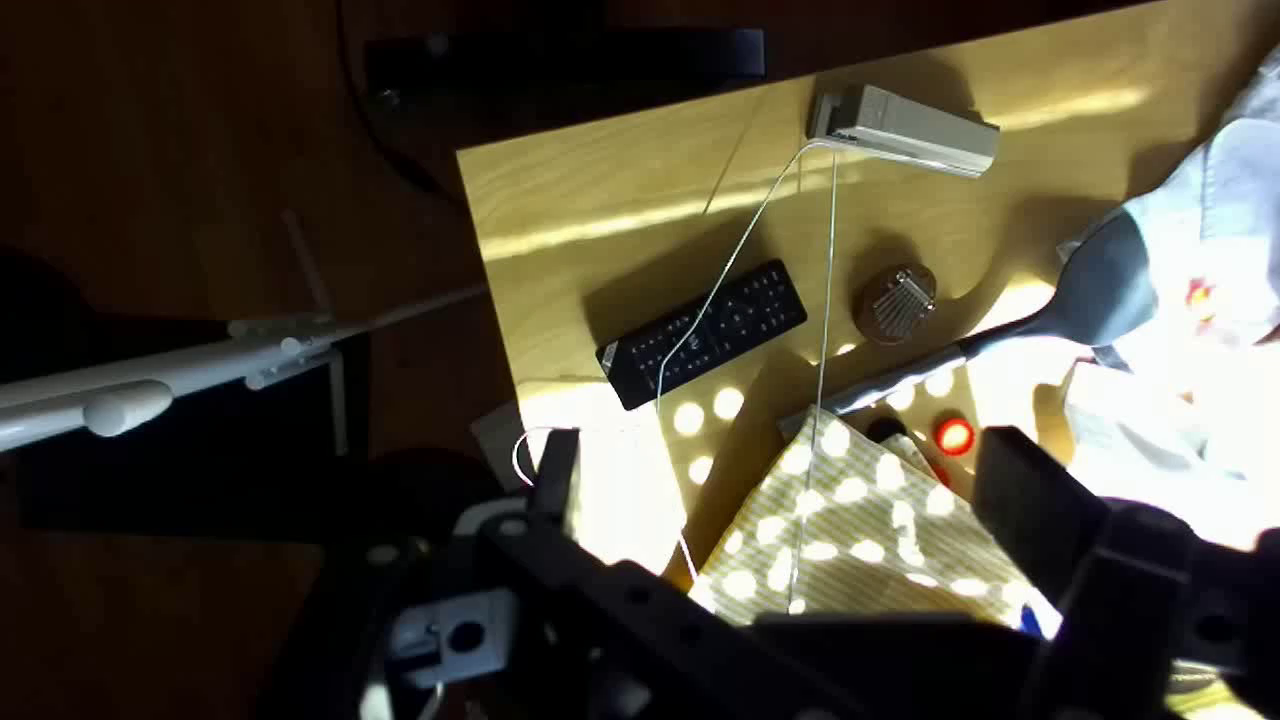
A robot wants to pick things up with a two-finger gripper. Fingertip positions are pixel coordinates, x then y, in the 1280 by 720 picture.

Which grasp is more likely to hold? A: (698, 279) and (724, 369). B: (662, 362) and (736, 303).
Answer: A

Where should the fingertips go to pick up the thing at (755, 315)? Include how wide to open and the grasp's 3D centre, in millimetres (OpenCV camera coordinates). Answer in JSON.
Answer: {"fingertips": [[678, 290], [720, 374]], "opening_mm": 75, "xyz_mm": [43, -25, 576]}

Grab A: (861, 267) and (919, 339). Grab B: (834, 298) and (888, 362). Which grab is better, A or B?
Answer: A

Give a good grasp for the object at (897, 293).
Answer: [[863, 270], [920, 332]]

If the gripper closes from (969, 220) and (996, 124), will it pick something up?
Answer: No

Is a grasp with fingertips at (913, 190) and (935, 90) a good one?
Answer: Yes

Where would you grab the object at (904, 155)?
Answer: [[891, 175], [914, 93]]

